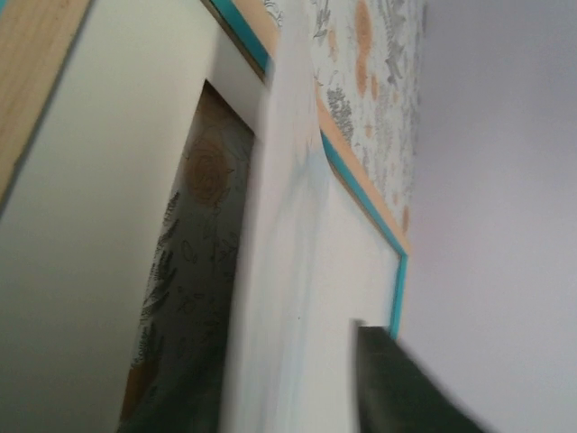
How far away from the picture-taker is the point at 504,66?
0.520 m

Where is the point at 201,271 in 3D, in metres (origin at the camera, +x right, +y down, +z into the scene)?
(-0.037, 0.023, 0.165)

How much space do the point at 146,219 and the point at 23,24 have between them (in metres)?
0.062

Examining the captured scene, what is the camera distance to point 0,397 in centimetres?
9.0

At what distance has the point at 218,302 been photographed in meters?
0.176

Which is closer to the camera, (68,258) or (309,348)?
(68,258)

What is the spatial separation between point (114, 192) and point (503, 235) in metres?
0.496

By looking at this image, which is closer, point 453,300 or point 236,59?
point 236,59

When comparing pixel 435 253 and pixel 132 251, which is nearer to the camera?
pixel 132 251

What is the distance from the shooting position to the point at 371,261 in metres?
0.369

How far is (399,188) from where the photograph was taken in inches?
18.93

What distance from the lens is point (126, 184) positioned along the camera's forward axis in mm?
120

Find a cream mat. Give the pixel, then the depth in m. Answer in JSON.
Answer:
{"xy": [112, 225], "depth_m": 0.116}

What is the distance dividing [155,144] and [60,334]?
0.210ft

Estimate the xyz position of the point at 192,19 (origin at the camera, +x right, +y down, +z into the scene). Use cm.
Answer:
(-3.6, -7.3, 14.3)

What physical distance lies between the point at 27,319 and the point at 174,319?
0.063 m

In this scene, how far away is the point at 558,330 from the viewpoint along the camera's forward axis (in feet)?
1.458

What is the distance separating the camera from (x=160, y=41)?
13.1 centimetres
